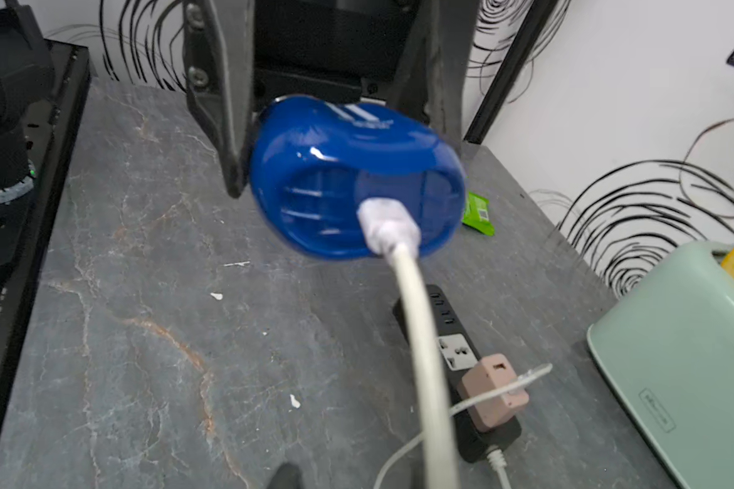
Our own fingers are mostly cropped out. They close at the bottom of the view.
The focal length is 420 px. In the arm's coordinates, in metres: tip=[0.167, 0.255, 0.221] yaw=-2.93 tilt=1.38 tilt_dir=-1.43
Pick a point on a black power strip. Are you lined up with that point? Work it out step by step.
Black power strip: pixel (458, 348)
Where the gripper would land, going straight down: below the picture
Gap right in the picture ≈ 0.158 m
Gap up in the picture ≈ 0.211 m
Picture right, in the arm's axes = (cos(yaw), sin(yaw)) = (cos(-2.93), sin(-2.93)) = (-0.978, -0.210)
Picture up, in the arm's axes = (-sin(yaw), cos(yaw)) = (0.210, -0.978)
Move = gap right × picture right + gap up × picture up = 0.158 × (-0.978, -0.210) + 0.211 × (0.210, -0.978) = (-0.110, -0.240) m
Target = tip + move = (0.167, 0.255) + (-0.110, -0.240) = (0.057, 0.015) m
Length of the move = √((-0.110)² + (-0.240)²) = 0.264 m
Lined up (within 0.02 m)? 0.264 ≥ 0.02, so no
